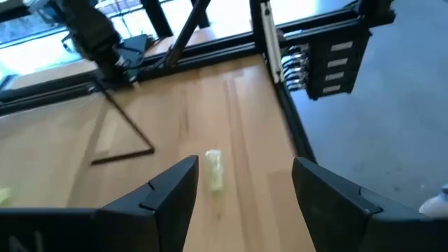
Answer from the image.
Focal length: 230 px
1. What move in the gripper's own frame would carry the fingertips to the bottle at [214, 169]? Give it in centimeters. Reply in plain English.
Travel 3.0 cm to the left, 13.0 cm down and 22.2 cm forward.
